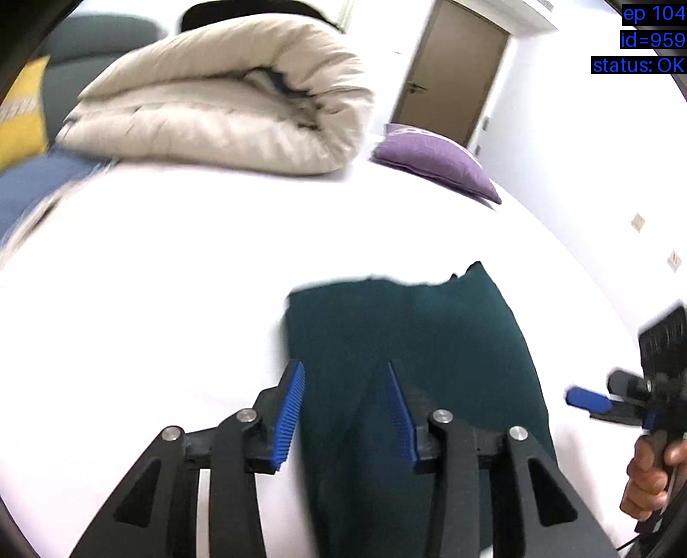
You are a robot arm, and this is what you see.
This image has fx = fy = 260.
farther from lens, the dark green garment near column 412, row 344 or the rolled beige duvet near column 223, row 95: rolled beige duvet
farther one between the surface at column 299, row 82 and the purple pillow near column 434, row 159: purple pillow near column 434, row 159
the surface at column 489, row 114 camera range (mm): 1922
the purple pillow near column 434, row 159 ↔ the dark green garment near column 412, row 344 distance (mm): 643
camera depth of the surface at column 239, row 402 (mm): 168
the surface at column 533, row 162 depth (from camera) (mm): 1523
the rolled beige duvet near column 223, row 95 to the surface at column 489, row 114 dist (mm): 2748
